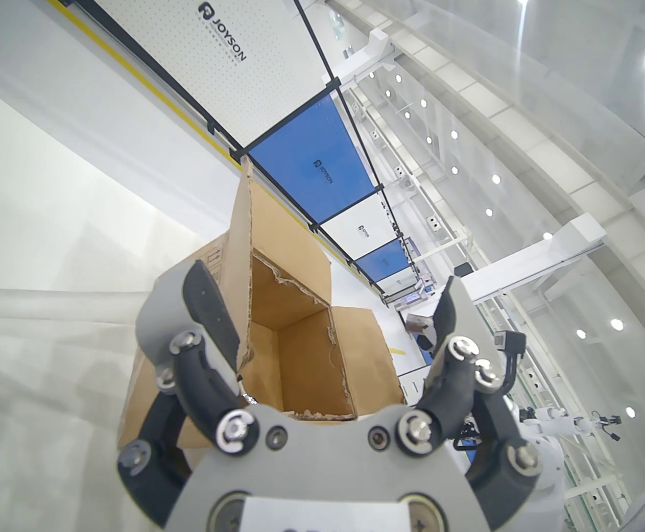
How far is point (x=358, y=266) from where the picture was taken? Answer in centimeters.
About 459 centimeters
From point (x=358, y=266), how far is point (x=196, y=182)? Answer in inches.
About 132 inches
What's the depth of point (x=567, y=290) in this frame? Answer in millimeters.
About 6677 millimeters
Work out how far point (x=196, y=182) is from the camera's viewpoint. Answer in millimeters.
About 1663 millimeters
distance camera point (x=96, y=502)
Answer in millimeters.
About 214 millimeters
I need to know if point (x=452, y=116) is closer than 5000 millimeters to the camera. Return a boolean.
False
